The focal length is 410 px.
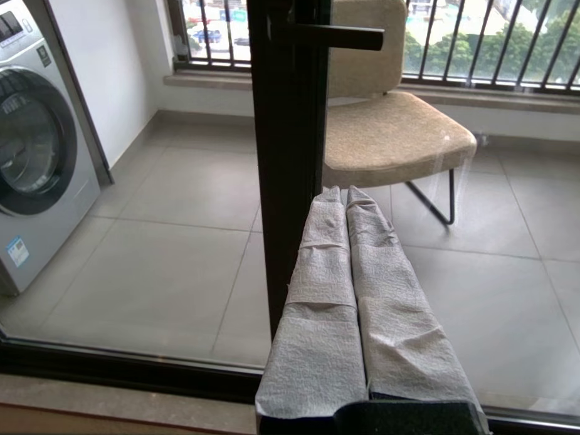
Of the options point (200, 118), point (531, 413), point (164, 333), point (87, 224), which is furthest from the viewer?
point (200, 118)

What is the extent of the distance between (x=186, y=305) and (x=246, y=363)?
33.3 centimetres

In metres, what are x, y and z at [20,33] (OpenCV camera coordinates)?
(-0.865, -0.592, 1.381)

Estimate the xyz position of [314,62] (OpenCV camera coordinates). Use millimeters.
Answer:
(33, -197, 533)

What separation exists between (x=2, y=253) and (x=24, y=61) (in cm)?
62.7

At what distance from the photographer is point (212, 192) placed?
76.03 inches

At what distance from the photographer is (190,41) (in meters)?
2.273

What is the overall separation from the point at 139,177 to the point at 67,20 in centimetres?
70.3

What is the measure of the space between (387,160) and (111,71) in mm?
1330

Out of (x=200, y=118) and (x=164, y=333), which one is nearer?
(x=164, y=333)

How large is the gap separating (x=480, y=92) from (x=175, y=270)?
5.634 ft

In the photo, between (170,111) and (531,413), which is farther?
(170,111)

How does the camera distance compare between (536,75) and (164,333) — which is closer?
(164,333)

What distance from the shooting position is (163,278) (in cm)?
157.7

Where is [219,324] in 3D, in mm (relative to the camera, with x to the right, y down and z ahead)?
(-241, 378, 1425)

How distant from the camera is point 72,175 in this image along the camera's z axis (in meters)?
1.654

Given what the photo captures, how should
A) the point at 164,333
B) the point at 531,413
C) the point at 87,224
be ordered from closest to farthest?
the point at 531,413 → the point at 164,333 → the point at 87,224

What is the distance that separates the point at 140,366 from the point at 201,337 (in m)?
0.227

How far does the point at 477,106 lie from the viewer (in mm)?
2064

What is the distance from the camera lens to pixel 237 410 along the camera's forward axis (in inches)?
45.59

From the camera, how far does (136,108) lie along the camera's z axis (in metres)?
2.155

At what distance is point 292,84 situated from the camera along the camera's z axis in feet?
1.812

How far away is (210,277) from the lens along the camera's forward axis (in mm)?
1575
